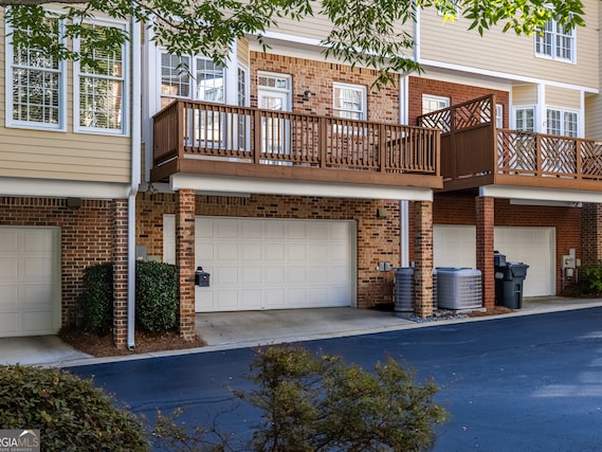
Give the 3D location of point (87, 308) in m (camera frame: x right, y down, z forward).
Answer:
(-3.84, 1.48, 11.63)

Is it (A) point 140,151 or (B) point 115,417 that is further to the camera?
(A) point 140,151

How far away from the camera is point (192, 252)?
38.1 ft

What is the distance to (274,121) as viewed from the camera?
13.6 metres

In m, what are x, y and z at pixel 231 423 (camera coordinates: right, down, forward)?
(-0.71, 2.01, 6.54)

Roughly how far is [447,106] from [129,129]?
952cm

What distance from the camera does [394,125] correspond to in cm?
1368

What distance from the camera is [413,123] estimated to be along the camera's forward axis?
16847mm

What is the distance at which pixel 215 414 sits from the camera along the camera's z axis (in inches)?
275

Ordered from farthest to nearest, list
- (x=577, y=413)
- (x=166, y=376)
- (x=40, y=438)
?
(x=166, y=376) → (x=577, y=413) → (x=40, y=438)

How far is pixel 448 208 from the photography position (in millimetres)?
17206

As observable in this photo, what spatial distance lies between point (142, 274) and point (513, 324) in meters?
7.53

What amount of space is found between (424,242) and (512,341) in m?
3.31

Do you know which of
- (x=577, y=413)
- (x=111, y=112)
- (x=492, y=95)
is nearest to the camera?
(x=577, y=413)

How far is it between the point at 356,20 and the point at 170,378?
5.95m

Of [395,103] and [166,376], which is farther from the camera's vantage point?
[395,103]

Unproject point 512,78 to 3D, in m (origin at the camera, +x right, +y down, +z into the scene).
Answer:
(5.96, -4.15, 18.06)

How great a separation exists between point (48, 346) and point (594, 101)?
17.6 metres

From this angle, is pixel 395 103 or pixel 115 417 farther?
pixel 395 103

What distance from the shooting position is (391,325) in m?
13.3

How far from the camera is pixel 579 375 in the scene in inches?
344

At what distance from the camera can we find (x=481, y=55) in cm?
1749

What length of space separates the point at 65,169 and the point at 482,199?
9294mm
